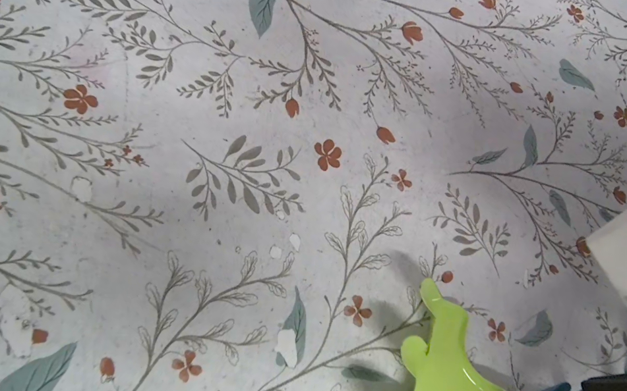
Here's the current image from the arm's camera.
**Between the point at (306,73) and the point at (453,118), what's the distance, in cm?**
9.4

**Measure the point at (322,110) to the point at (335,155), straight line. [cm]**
2.5

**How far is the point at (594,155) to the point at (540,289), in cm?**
10.5

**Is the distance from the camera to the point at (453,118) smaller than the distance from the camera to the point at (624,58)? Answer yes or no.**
Yes

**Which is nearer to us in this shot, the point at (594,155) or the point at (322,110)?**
point at (322,110)

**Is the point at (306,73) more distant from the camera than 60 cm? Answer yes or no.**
No

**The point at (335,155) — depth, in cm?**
23.9

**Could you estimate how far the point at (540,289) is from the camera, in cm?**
25.7

